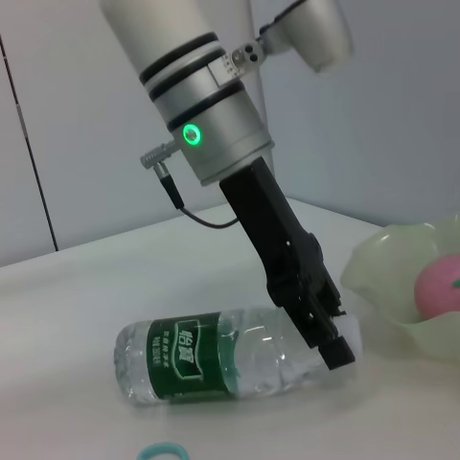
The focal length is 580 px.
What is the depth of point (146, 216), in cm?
90.1
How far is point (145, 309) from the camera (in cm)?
60.7
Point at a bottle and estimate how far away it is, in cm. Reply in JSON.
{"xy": [236, 354], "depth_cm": 40.8}
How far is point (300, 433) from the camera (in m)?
0.384
